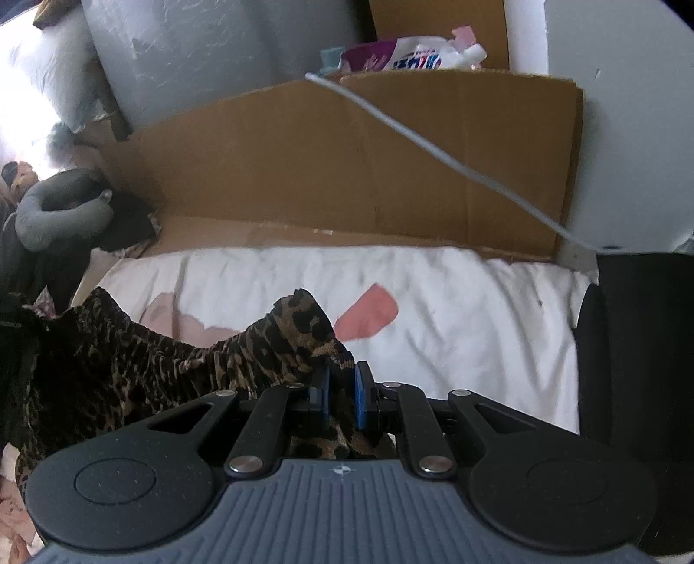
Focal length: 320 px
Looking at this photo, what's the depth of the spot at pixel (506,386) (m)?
Approx. 0.235 metres.
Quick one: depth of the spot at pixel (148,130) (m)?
Approx. 0.461 metres.
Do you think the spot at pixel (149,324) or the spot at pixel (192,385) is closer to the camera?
The spot at pixel (192,385).
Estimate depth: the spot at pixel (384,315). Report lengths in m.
Approx. 0.317 metres.
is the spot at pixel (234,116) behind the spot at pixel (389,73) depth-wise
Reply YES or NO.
YES.
